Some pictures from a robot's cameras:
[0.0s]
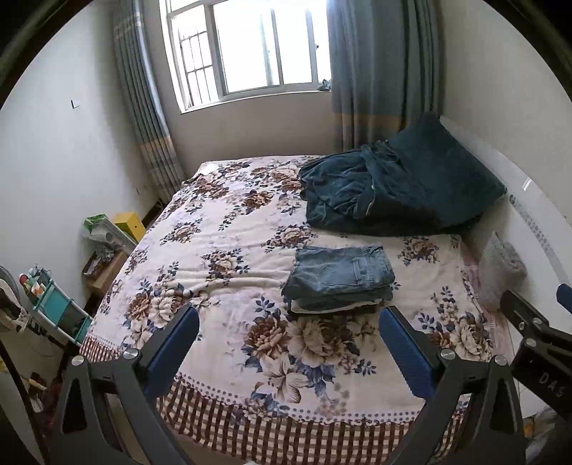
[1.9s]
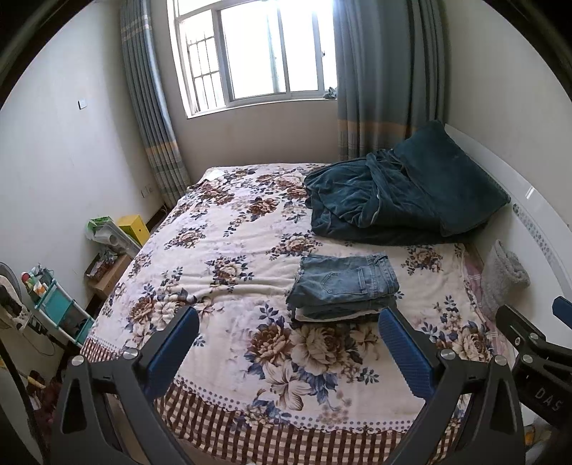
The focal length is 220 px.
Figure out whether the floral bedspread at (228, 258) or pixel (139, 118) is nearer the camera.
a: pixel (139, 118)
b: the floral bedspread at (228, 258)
b
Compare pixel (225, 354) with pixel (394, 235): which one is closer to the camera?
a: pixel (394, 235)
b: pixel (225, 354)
b
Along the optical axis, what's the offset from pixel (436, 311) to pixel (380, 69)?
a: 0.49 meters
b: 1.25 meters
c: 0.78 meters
a
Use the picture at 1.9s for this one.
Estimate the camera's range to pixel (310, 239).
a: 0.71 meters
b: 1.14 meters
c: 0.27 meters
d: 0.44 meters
b
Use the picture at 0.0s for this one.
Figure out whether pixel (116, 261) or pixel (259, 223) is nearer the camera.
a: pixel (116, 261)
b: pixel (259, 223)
b
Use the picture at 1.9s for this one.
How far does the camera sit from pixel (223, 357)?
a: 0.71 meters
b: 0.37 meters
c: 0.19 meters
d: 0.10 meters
a
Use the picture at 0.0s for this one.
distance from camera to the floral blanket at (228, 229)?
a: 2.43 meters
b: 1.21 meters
b
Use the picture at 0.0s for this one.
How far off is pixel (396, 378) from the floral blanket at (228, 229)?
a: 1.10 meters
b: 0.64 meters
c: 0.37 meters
a
